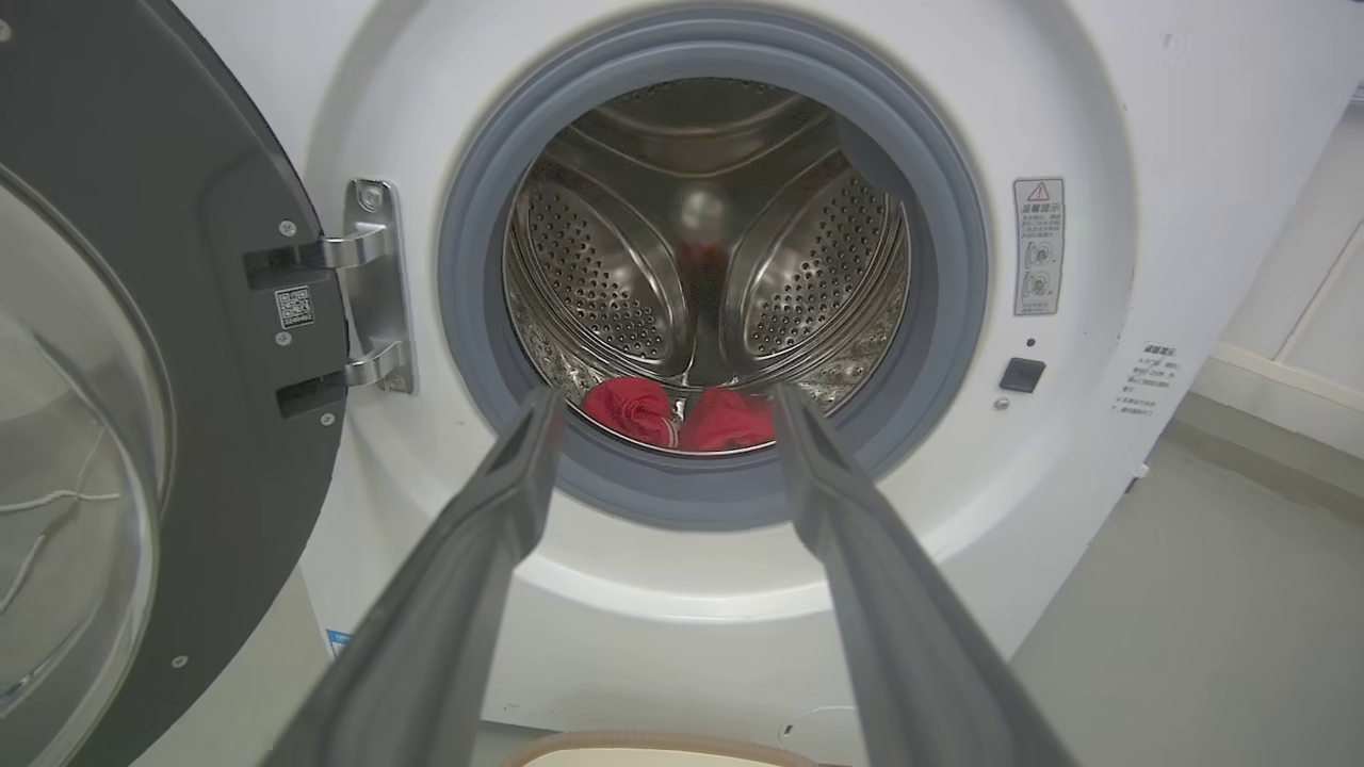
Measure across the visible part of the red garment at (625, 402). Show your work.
Actual span: about 9.7 cm
Edges: (590, 390), (675, 421)
Span in the image = sqrt((675 - 590)^2 + (421 - 390)^2) = 90 px
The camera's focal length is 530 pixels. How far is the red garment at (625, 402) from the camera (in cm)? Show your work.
Depth = focal length * actual span / span in the image = 530 * 9.7 / 90 = 57.1 cm
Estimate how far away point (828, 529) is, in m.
0.072
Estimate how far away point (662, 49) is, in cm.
26.3
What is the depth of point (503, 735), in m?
0.536
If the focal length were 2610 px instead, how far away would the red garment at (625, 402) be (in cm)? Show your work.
Depth = focal length * actual span / span in the image = 2610 * 9.7 / 90 = 281.3 cm
